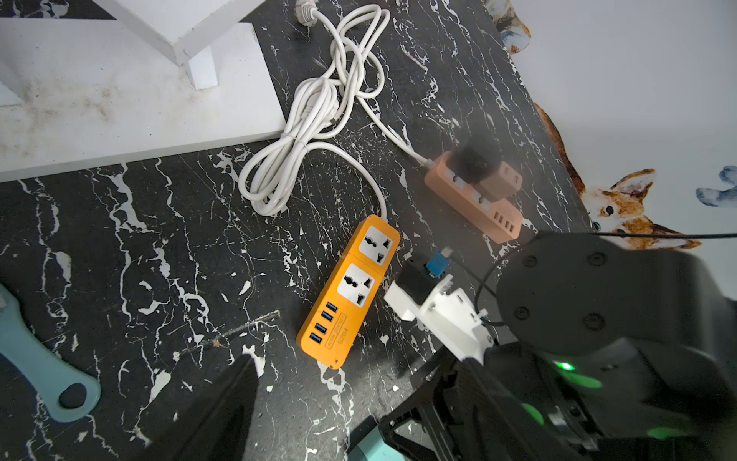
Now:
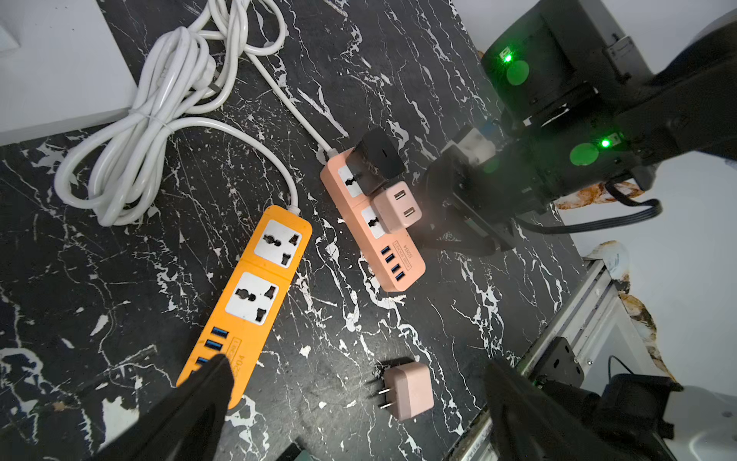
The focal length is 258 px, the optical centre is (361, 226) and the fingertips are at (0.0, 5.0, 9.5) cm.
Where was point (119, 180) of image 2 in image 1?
[272, 183]
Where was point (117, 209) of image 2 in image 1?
[275, 203]
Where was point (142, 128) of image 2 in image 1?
[289, 146]
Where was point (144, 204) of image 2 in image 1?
[284, 202]
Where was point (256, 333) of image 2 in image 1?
[357, 312]
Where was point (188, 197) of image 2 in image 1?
[307, 201]
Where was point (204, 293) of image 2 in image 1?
[314, 277]
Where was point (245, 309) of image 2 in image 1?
[349, 292]
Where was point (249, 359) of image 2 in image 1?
[351, 332]
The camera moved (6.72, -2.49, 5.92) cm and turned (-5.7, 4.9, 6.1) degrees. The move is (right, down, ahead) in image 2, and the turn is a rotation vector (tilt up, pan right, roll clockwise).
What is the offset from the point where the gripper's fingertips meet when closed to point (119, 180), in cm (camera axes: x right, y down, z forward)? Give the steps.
Match in image 1: (272, 183)
Lens distortion: small
Without the rotation = (272, 183) rotated by (5.7, -4.9, -6.1) degrees = (239, 166)
Shift in x = 239 - 119 = 120 px
Pixels from centre = 239 - 361 = -122 px
Depth = (focal length * move right - pixels from centre * move ahead) / shift = (258 * 6.72 - (-122) * 5.92) / 120 = (1733.76 - (-722.24)) / 120 = 2456 / 120 = 20.5 cm
Right of the camera ≈ -19.2 cm
Down from the camera ≈ -3.4 cm
From the fingertips = (right, down, depth) - fingertips = (-19.2, -3.4, 20.5) - (0.0, 5.0, 9.5) = (-19.2, -8.4, 11.0) cm
Is that point where the fingertips would close? no
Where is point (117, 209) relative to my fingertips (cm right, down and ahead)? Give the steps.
Match in image 1: (275, 203)
Lens distortion: small
Without the rotation = (275, 203) rotated by (5.7, -4.9, -6.1) degrees = (245, 187)
Shift in x = 245 - 117 = 128 px
Pixels from centre = 245 - 361 = -116 px
Depth = (focal length * move right - pixels from centre * move ahead) / shift = (258 * 6.72 - (-116) * 5.92) / 128 = (1733.76 - (-686.72)) / 128 = 2420.48 / 128 = 18.9 cm
Right of the camera = (x - centre x) * depth / focal length = (117 - 361) * 18.9 / 258 = -17.9 cm
Down from the camera = (y - centre y) * depth / focal length = (209 - 226) * 18.9 / 258 = -1.2 cm
From the fingertips = (right, down, depth) - fingertips = (-17.9, -1.2, 18.9) - (0.0, 5.0, 9.5) = (-17.9, -6.2, 9.4) cm
Is that point where the fingertips would close? no
